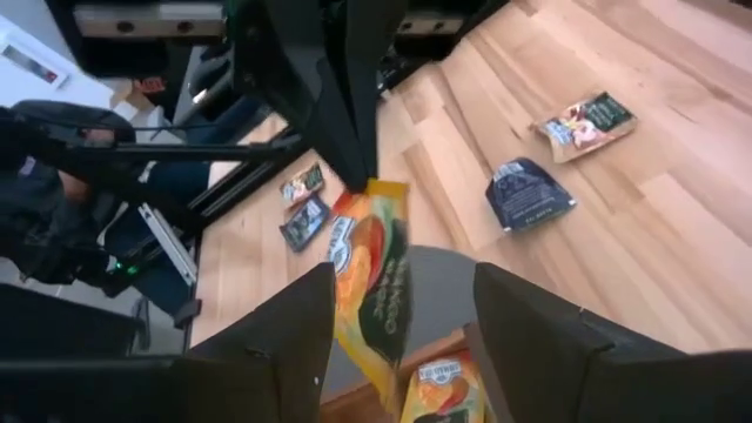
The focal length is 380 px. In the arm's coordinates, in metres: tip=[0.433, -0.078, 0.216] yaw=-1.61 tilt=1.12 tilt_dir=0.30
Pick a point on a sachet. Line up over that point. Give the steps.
Sachet: pixel (370, 264)
Going straight down, the gripper lands at: (576, 407)
Offset right in the picture ~ -0.019 m
Offset up in the picture ~ 0.013 m
Picture right, in the arm's axes = (cos(yaw), sin(yaw)) = (cos(-1.61), sin(-1.61)) = (-0.039, -0.999)
Picture up, in the arm's axes = (-sin(yaw), cos(yaw)) = (0.999, -0.039)
Move = offset right * picture right + offset up * picture up = -0.019 * (-0.039, -0.999) + 0.013 * (0.999, -0.039) = (0.014, 0.018) m
Goal = tip + move = (0.433, -0.078) + (0.014, 0.018) = (0.447, -0.060) m
Length of the move = sqrt(0.014**2 + 0.018**2) = 0.023 m
Already lined up (within 0.02 m)? 0.023 >= 0.02, so no
